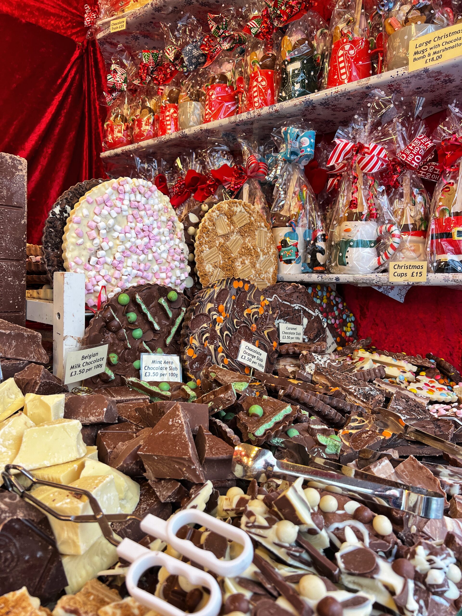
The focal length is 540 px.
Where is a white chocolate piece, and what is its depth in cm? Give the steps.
Location: (79, 507)
Edges: (56, 544), (106, 475)
Size in pixels = √((106 - 56)² + (544 - 475)²) = 85 px
Real size ≈ 7.7 cm
Distance from the camera = focal length · real size / size in pixels = 540 · 7.7 / 85 = 48.9 cm
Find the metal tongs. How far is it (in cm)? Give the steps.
Location: (339, 480)
Edges: (234, 456), (443, 506)
Size in pixels = √((443 - 234)² + (506 - 456)²) = 215 px
Real size ≈ 21.9 cm
Distance from the camera = focal length · real size / size in pixels = 540 · 21.9 / 215 = 55.0 cm
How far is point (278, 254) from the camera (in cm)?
117.2
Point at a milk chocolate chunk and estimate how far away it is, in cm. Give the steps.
Location: (171, 450)
Edges: (166, 413), (175, 478)
Size in pixels = √((175 - 166)² + (478 - 413)²) = 66 px
Real size ≈ 6.8 cm
Distance from the camera = focal length · real size / size in pixels = 540 · 6.8 / 66 = 55.6 cm
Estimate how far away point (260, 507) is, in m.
0.501
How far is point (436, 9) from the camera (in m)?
0.911
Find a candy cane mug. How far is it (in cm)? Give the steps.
Location: (362, 246)
Edges: (331, 258), (400, 232)
Size in pixels = √((400 - 331)² + (258 - 232)²) = 74 px
Real size ≈ 13.8 cm
Distance from the camera = focal length · real size / size in pixels = 540 · 13.8 / 74 = 100.7 cm
